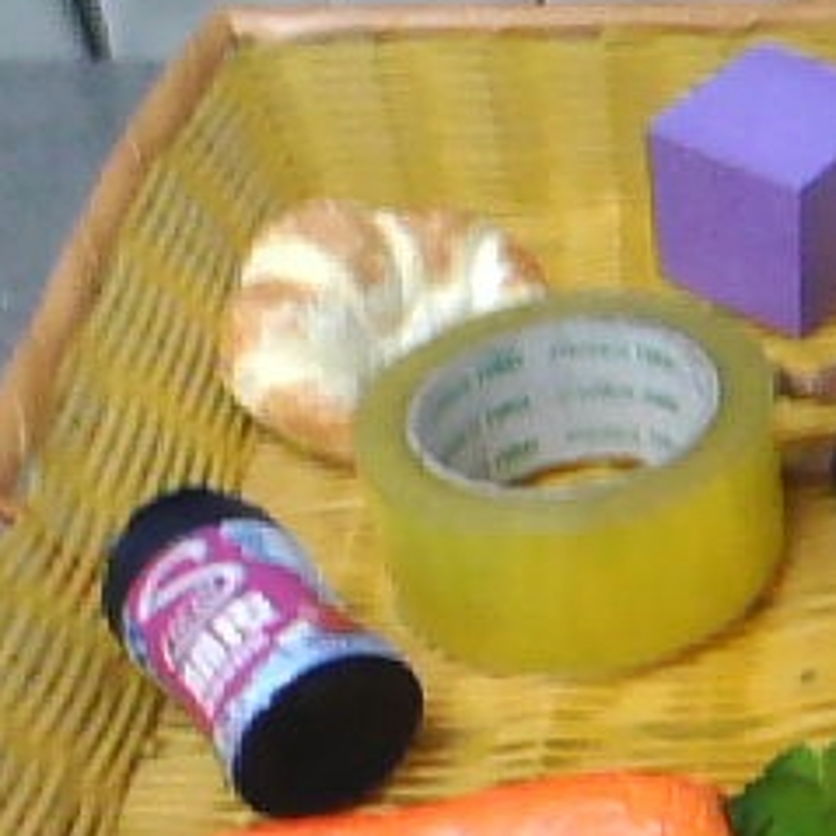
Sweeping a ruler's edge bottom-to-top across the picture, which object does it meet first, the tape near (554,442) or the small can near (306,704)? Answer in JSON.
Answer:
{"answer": "the small can"}
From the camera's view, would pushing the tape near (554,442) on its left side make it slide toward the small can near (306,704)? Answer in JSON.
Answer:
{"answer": "no"}
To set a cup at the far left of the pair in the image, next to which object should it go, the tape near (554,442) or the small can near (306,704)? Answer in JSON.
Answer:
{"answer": "the small can"}
